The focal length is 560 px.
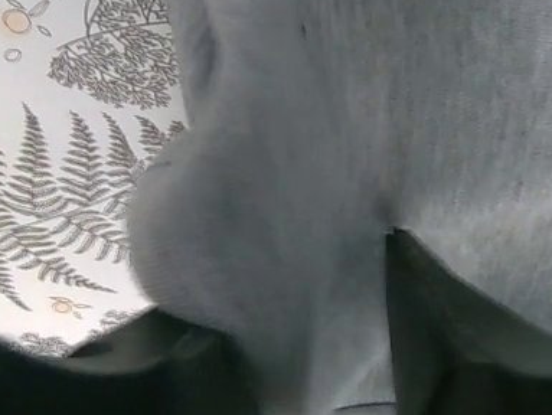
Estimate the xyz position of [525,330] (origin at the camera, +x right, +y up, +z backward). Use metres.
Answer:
(0.037, -0.018, -0.080)

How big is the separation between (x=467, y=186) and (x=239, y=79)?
0.208 feet

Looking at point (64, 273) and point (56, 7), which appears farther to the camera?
point (64, 273)

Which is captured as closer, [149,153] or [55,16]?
[55,16]

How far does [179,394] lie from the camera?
75 millimetres

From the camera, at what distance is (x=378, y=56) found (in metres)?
0.13

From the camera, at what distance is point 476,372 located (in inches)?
2.75

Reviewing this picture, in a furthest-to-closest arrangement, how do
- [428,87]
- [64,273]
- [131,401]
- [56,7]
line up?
[64,273] → [56,7] → [428,87] → [131,401]

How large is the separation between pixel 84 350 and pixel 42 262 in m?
0.22

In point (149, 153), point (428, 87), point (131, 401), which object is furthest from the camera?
point (149, 153)

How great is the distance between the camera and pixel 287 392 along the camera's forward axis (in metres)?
0.13

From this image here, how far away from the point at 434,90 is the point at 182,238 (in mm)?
73

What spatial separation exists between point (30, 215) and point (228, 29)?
17.8cm

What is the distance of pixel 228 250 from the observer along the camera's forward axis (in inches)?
4.25

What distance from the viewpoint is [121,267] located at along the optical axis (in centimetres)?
28.2

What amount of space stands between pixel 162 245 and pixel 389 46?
0.07m

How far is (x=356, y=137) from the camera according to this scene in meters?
0.14

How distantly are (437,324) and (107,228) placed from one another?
20.5 centimetres

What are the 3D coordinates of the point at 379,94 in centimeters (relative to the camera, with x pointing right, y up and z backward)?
(2.6, 2.8, -13.6)

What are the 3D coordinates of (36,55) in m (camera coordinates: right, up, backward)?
(-0.091, 0.059, -0.222)

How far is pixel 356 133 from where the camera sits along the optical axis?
0.449ft

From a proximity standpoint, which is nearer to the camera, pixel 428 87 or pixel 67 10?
pixel 428 87

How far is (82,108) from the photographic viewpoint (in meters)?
0.23
